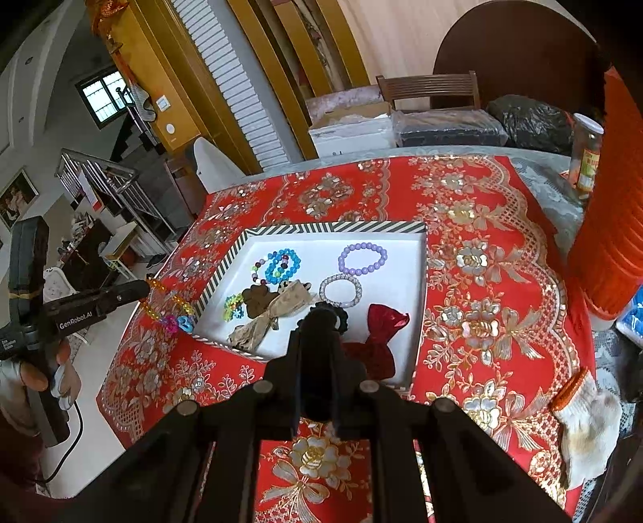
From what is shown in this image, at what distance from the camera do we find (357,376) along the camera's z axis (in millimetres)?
88

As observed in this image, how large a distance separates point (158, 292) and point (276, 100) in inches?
43.66

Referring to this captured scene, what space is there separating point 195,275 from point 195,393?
267mm

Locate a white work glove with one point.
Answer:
(586, 427)

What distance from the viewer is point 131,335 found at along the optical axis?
44.9cm

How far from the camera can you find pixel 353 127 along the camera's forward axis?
0.60m

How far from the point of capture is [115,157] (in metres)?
2.88

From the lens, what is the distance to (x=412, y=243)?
33.4 cm

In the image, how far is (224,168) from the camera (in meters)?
1.12

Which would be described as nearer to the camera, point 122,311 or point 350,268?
point 350,268

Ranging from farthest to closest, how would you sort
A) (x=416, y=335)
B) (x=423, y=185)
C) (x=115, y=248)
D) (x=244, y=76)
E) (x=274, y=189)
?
(x=115, y=248)
(x=244, y=76)
(x=274, y=189)
(x=423, y=185)
(x=416, y=335)

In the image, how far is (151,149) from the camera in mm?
2759

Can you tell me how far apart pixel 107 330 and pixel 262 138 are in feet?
8.45

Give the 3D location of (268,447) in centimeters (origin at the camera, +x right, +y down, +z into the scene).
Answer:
(-4.7, 19.2, 22.5)

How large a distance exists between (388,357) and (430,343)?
61 mm

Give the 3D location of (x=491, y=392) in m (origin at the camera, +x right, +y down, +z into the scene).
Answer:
(0.183, 0.118, 0.178)

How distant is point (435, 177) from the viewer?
0.42m

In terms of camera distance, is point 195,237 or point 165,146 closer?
point 195,237
